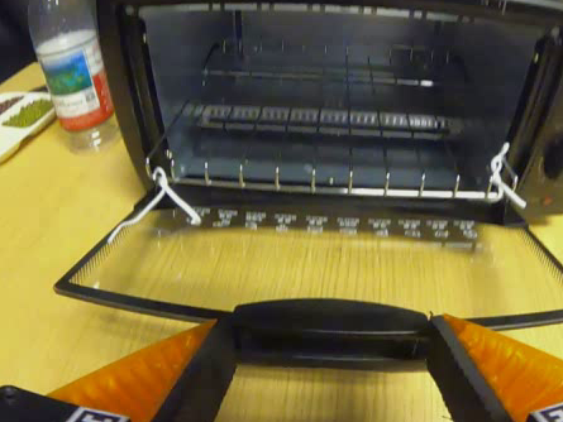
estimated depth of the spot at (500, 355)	4.3in
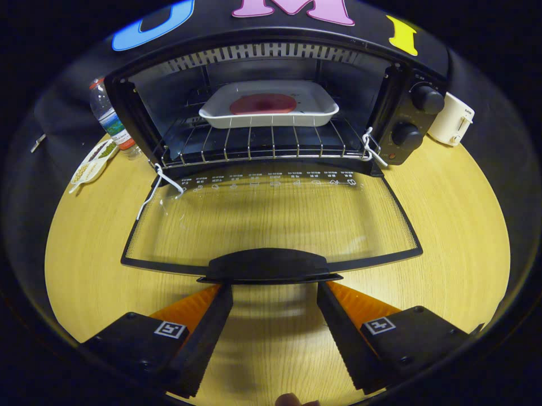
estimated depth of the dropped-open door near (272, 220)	7.7in
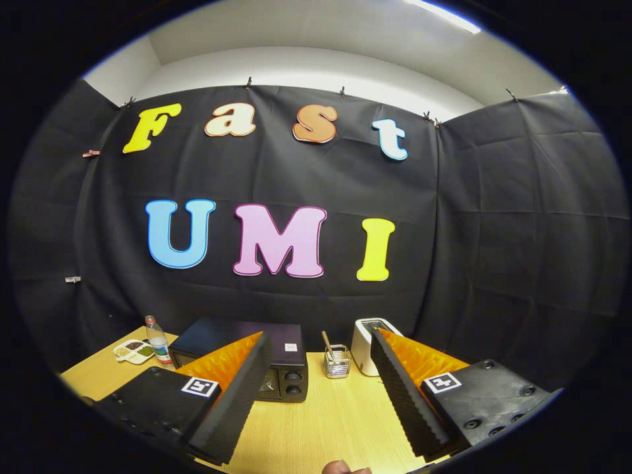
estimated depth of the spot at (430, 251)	46.2in
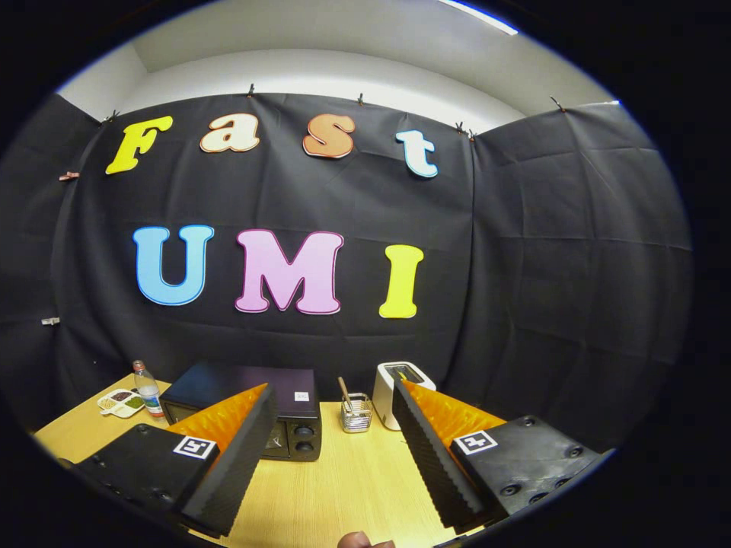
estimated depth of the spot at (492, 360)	44.3in
